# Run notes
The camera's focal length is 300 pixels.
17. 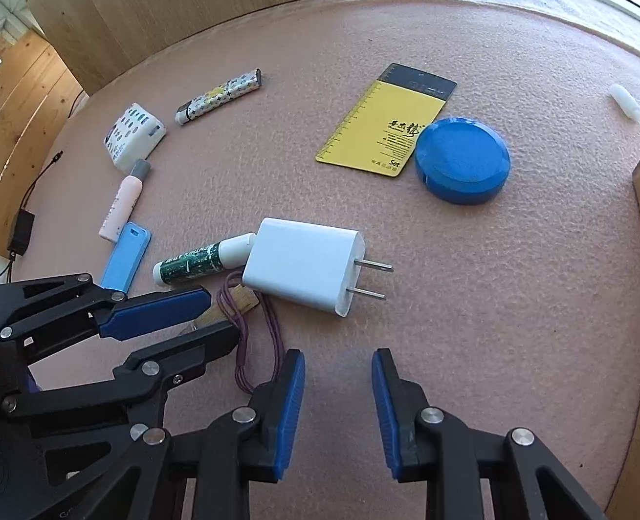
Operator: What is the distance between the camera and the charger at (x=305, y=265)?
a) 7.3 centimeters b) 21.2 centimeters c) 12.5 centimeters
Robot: c
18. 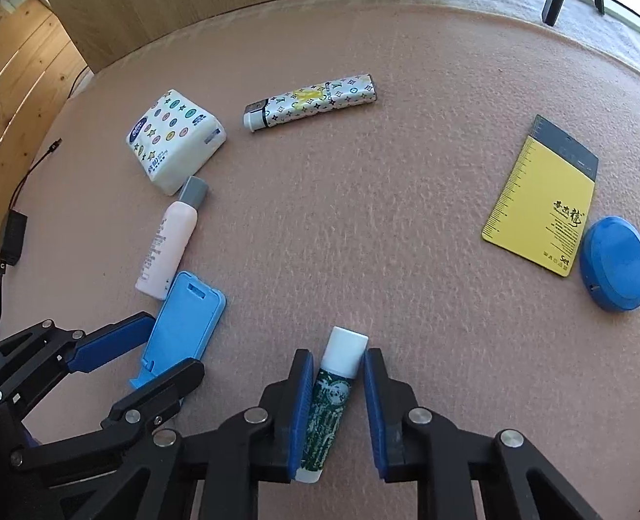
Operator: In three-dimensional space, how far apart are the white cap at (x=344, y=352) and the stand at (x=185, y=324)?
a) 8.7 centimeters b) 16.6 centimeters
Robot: a
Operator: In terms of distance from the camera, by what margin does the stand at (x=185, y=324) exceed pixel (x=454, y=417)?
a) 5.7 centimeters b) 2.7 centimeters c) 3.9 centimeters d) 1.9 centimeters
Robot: c
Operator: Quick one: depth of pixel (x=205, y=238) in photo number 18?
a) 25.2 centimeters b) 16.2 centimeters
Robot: b
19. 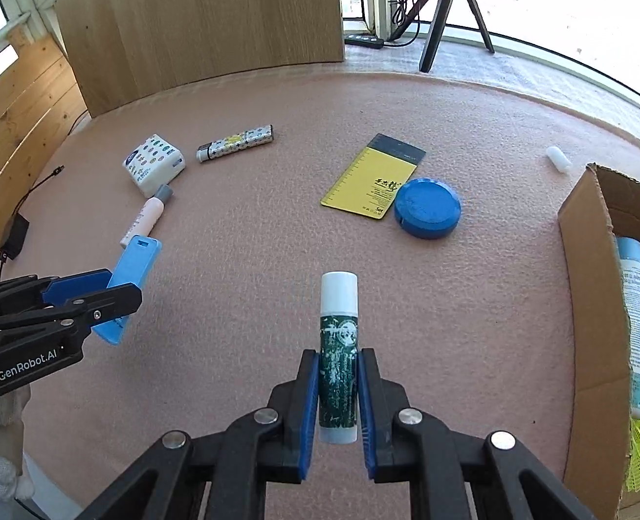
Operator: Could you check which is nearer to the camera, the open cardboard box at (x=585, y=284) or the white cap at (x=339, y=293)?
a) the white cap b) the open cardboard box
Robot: a
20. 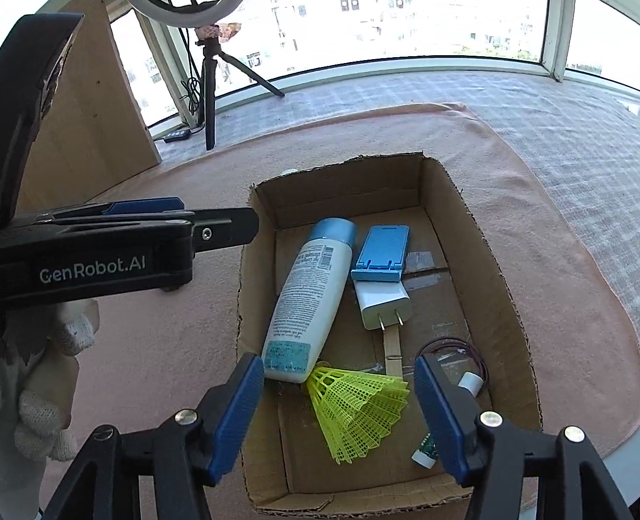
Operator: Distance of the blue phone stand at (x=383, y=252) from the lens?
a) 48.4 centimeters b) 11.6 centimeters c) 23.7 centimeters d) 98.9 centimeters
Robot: c
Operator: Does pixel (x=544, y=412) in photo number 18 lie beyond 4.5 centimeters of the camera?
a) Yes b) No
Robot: a
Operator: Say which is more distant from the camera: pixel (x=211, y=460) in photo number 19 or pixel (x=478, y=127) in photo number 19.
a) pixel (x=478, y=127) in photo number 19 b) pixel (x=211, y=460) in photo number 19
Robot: a
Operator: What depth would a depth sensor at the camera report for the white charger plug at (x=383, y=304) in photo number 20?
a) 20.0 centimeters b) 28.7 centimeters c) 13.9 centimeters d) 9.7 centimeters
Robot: a
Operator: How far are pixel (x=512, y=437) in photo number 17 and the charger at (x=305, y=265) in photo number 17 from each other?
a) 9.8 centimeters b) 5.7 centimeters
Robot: a
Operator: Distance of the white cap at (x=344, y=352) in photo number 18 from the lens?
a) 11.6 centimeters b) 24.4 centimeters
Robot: a
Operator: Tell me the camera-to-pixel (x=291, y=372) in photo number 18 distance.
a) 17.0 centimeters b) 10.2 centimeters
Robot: b
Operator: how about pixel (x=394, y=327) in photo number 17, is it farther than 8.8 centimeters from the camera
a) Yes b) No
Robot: a
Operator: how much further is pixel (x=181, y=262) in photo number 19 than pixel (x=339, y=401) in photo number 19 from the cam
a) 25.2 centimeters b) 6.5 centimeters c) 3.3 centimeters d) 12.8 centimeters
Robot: d
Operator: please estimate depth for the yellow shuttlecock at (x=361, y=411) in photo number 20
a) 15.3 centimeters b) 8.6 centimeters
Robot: a
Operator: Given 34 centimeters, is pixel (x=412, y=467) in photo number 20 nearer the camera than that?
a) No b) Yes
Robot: b
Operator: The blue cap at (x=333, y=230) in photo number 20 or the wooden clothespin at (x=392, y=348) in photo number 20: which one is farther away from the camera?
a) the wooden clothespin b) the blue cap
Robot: b
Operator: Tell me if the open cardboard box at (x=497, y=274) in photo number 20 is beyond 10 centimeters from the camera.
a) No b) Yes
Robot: b
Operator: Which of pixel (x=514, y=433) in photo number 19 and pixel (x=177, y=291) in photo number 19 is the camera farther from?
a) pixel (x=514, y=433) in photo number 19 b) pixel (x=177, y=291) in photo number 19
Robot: b
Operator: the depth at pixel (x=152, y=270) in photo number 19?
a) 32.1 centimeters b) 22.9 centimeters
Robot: b
